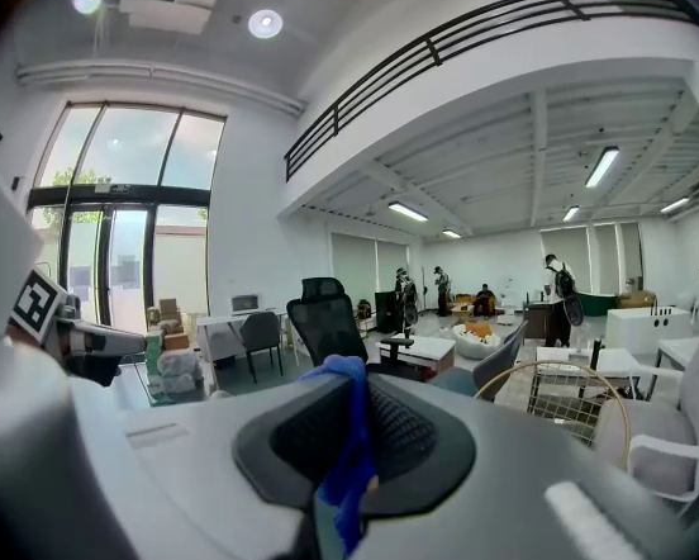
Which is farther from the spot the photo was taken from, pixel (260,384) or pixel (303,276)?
Pixel (303,276)

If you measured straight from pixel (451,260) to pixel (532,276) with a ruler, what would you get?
229 centimetres

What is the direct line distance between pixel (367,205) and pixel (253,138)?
255 centimetres

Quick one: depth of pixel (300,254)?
359 centimetres

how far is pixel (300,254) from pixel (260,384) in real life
238 centimetres

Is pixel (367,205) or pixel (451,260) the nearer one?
Pixel (367,205)

